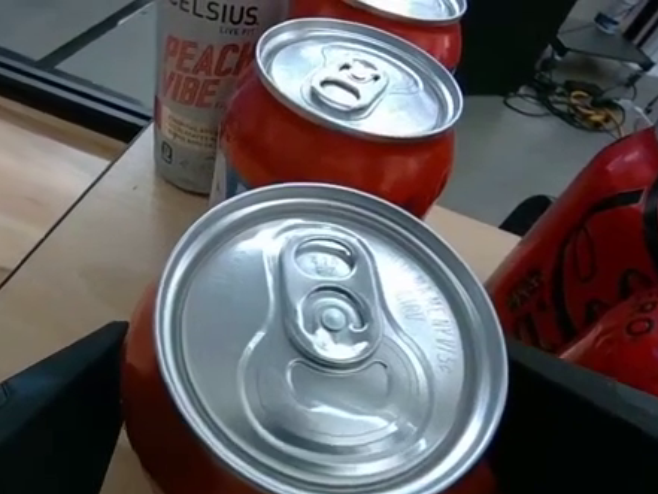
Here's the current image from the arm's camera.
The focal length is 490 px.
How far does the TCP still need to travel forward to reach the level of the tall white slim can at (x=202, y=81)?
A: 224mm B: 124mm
B
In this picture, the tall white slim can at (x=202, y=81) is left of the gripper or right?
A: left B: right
A
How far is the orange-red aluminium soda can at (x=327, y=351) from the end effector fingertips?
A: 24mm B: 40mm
B
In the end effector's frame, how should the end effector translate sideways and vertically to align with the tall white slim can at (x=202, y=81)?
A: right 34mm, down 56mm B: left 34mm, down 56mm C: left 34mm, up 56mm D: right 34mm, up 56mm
C
